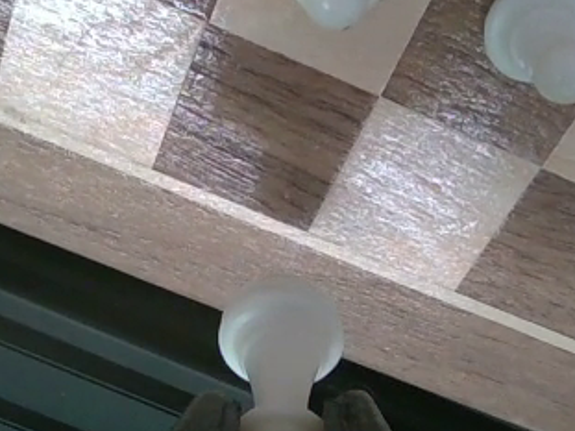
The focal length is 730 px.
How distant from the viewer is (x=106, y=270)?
0.616 feet

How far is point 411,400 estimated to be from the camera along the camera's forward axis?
197 millimetres

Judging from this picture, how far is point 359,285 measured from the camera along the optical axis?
0.141 metres

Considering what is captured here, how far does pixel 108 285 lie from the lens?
0.189 m

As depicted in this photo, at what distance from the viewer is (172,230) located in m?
0.138

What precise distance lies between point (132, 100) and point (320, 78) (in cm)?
3.3

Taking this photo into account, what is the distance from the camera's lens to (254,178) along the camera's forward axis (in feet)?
0.427

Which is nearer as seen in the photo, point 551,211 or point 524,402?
point 551,211

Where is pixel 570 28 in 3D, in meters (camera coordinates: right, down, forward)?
(0.040, -0.027, 0.102)

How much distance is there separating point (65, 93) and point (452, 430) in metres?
0.139

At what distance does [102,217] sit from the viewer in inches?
5.43

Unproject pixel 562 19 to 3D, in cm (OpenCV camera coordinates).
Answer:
(3.9, -2.8, 10.2)

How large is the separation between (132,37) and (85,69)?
0.034 feet

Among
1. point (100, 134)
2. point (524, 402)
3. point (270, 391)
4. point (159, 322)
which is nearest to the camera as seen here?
point (270, 391)

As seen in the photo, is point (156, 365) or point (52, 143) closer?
point (52, 143)

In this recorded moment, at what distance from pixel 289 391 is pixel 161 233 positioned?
0.046 metres

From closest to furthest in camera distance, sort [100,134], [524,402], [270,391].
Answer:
[270,391] → [100,134] → [524,402]

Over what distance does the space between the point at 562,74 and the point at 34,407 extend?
0.559ft

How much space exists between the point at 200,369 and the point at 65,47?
0.330 feet

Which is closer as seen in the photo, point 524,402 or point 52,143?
point 52,143

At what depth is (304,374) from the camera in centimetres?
10.9

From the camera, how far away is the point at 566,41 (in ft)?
0.308

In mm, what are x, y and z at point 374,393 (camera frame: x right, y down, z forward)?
(23, 47, 196)
